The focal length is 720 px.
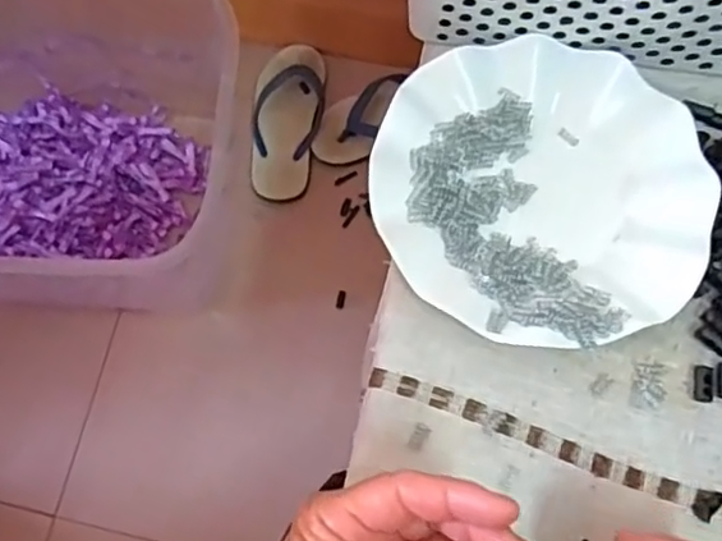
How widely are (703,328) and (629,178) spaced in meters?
0.092

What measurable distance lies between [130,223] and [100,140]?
0.119 m

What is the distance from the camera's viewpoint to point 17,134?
3.047 feet

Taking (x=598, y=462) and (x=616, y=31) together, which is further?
(x=616, y=31)

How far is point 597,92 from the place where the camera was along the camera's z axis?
0.438 metres

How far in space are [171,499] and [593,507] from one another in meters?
0.642

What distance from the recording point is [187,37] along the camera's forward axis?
3.319ft

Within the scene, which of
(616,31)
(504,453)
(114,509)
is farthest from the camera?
(114,509)

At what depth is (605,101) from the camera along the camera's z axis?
0.436 metres

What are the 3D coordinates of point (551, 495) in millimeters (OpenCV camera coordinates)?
(96, 114, 375)

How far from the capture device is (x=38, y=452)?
0.940 meters

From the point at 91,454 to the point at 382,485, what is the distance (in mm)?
653

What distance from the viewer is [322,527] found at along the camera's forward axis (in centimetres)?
30.6

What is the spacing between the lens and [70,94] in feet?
3.227

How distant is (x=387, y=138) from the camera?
41.4cm

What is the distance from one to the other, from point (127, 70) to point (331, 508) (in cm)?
87.4

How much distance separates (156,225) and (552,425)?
660 millimetres

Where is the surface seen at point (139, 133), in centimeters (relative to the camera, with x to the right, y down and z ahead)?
(-29.9, -18.5, 95.1)

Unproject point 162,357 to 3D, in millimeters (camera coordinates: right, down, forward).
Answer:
(-250, 110, 894)

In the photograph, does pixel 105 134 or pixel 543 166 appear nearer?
pixel 543 166

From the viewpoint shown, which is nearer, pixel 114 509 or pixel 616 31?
pixel 616 31

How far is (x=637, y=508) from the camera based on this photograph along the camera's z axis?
37.5 cm

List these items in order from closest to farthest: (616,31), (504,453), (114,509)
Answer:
(504,453) < (616,31) < (114,509)
